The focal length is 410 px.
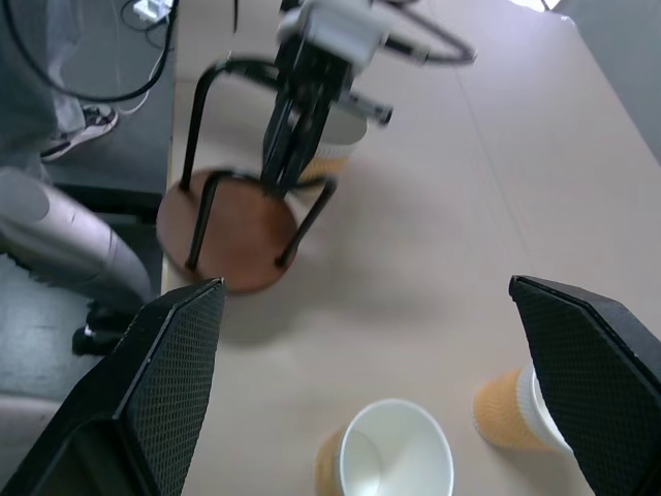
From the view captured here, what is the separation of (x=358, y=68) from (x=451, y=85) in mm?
391

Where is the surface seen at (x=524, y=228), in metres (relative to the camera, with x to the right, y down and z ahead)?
(0.241, -0.023, 0.491)

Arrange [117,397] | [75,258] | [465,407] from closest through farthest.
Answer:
[117,397] < [465,407] < [75,258]

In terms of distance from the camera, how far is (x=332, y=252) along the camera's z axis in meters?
0.384

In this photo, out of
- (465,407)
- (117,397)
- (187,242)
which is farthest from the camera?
(465,407)

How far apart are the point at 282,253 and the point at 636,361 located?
0.256m

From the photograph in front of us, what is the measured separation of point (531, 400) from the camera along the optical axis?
0.286 metres

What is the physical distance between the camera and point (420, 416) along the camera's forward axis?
0.257 meters

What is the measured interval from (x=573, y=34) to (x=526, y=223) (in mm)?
584

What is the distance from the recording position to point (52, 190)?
45.3 centimetres

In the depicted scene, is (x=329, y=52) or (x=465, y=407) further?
(x=465, y=407)

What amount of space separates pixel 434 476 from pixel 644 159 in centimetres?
70.4

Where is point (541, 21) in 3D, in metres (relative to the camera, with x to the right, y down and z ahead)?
(0.429, -0.450, 0.800)

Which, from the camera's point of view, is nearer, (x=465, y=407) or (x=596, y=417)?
(x=596, y=417)

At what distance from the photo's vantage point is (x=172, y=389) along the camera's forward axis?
70mm

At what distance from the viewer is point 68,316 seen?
100.1cm

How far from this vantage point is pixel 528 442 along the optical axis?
0.317 meters

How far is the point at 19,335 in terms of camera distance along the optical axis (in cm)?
94.3

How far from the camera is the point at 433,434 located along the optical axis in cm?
25.1

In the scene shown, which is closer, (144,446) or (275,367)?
(144,446)

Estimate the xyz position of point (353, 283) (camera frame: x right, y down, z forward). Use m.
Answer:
(0.026, 0.033, 0.378)

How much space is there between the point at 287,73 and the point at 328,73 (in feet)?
0.084

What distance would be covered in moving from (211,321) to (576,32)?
3.373ft
